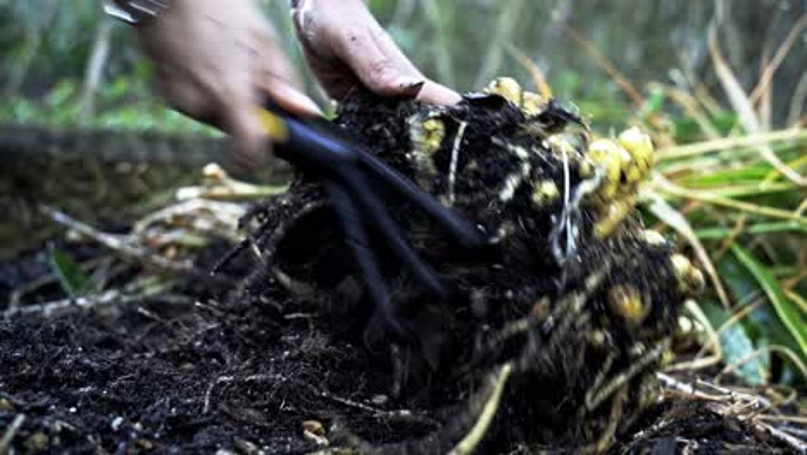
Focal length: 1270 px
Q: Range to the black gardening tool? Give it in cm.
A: 85.4 cm
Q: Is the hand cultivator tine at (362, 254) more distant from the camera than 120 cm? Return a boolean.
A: false
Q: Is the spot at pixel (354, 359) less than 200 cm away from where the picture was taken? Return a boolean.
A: true
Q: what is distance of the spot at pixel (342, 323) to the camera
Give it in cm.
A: 92.5 cm
